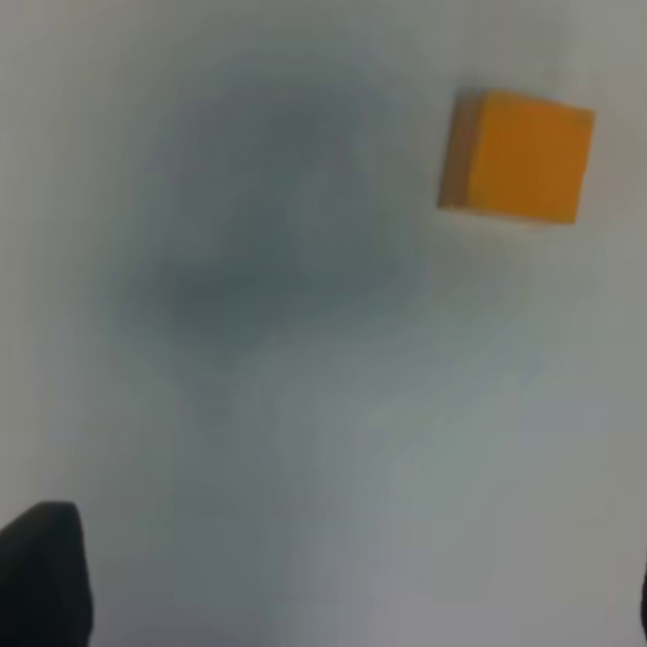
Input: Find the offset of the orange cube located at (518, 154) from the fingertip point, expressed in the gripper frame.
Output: Right 2.2 in, then up 0.8 in, then forward 7.4 in
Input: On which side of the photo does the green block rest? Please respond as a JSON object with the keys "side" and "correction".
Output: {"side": "right", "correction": "The block is orange, not green."}
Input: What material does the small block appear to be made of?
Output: It appears to be made of a solid material such as wood or plastic, although the image is too blurry to be certain.
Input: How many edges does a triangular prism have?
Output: A triangular prism has nine edges.
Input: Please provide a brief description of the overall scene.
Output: The photo shows a plain, pale grey surface with a single orange block near the upper right. A soft, dark shadow falls across the surface to the left of the block. Dark shapes, probably the gripper's fingers, are visible at the lower left and at the right edge.
